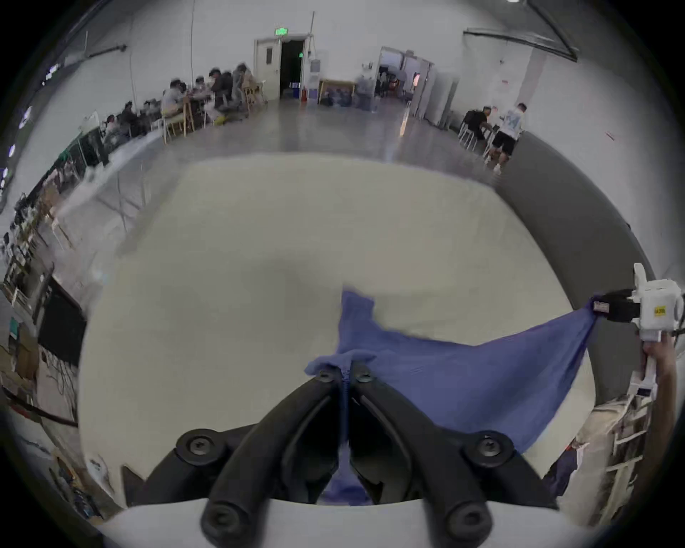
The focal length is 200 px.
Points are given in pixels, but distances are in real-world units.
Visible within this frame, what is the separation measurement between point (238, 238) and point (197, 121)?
4.472 meters

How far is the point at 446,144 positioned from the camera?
11.296 ft

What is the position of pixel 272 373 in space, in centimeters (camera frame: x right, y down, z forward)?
(-14.0, 19.7, 35.7)

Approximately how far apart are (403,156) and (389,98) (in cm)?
516.3

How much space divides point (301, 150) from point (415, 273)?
2.157 m

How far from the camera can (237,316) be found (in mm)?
411

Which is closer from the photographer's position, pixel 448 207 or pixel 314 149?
pixel 448 207

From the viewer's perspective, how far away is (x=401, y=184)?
832mm

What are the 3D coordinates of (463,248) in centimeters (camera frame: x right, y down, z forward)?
(42.9, -9.2, 63.9)

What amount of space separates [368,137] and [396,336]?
3.211 metres

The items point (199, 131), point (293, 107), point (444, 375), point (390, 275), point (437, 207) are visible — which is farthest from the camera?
point (293, 107)

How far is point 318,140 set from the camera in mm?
2306

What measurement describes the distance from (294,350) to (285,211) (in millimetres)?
436

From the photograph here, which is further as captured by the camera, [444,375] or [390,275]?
[390,275]

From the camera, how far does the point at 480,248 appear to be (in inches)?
25.98

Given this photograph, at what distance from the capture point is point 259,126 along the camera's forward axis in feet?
8.546

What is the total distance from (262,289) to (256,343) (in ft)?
0.436

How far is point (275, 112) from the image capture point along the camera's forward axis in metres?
3.314

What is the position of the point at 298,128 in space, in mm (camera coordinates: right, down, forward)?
(-684, -2274, 2592)

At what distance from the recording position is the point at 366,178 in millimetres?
817

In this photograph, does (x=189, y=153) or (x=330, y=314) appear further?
(x=189, y=153)

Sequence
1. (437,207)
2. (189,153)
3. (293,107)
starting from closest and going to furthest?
(437,207)
(189,153)
(293,107)

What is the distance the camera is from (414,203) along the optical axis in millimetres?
754
